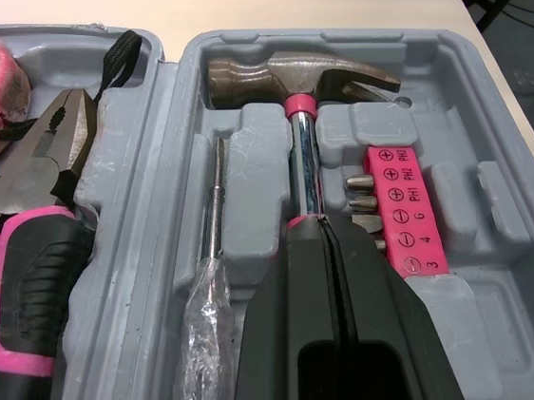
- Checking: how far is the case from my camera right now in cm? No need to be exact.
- 15 cm
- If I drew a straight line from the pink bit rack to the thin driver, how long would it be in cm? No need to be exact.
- 6 cm
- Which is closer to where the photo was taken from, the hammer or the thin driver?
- The thin driver
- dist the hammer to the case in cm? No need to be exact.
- 7 cm
